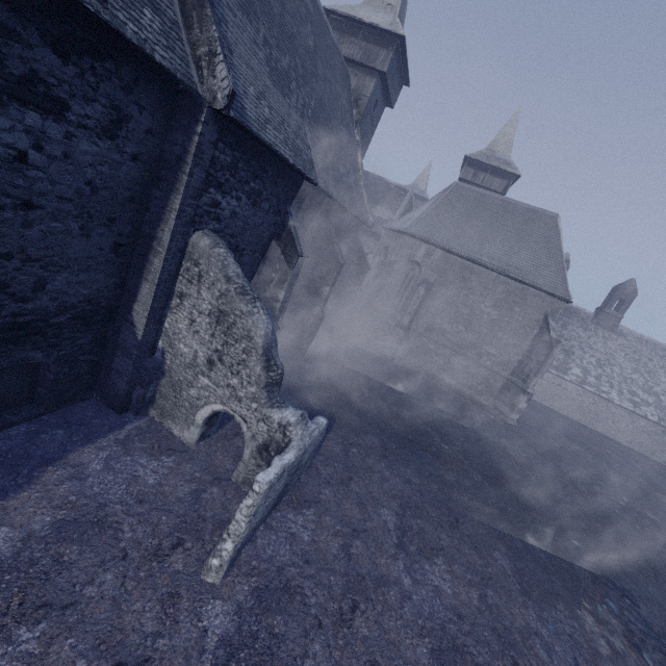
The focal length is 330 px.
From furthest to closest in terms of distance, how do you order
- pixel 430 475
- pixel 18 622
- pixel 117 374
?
pixel 430 475
pixel 117 374
pixel 18 622

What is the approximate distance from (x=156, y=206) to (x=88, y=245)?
143 centimetres

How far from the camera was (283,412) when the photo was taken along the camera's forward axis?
23.5ft

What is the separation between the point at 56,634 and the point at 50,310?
4.82 metres

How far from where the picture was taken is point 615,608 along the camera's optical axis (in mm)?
8891

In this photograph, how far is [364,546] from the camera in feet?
24.0

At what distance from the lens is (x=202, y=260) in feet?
23.4

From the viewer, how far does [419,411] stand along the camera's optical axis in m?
15.8

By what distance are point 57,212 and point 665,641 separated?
54.2ft

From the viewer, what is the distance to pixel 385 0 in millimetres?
16781

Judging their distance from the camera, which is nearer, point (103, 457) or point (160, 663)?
point (160, 663)

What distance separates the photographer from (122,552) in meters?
5.27

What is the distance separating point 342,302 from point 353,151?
7.89m

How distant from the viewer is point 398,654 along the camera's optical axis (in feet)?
18.4

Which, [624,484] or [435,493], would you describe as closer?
[435,493]

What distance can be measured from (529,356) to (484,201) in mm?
10413

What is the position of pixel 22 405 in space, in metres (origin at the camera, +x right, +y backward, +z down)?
(-6.34, -6.80, 1.48)

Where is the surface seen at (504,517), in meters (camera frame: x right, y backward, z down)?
(5.45, -10.60, 5.88)

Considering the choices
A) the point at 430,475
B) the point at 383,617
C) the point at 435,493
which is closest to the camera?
the point at 383,617

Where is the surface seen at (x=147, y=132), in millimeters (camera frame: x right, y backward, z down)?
(-3327, -5965, -3588)

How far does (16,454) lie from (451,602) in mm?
8908

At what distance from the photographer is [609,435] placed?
92.1ft

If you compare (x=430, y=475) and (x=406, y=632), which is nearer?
(x=406, y=632)
